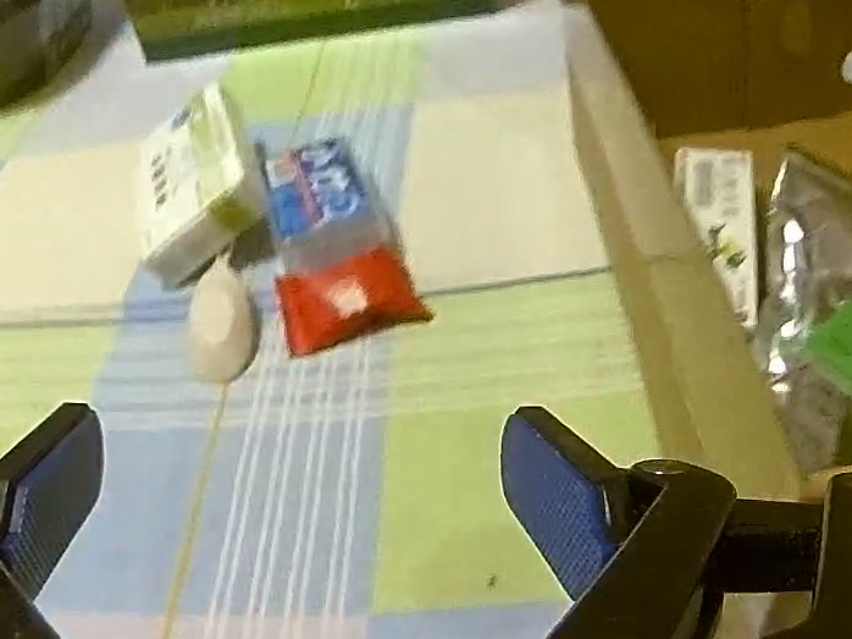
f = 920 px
**wondering how long the red candy packet at (368, 293) is
a: 2.4 in
b: 0.4 in
c: 1.4 in
d: 0.8 in**
a

**What would you say the width of the red candy packet at (368, 293) is?
a: 0.4 in
b: 0.7 in
c: 1.4 in**
c

**Find the distance between the red candy packet at (368, 293) and the camera.
a: 68.0 in
b: 33.3 in
c: 16.3 in**
c

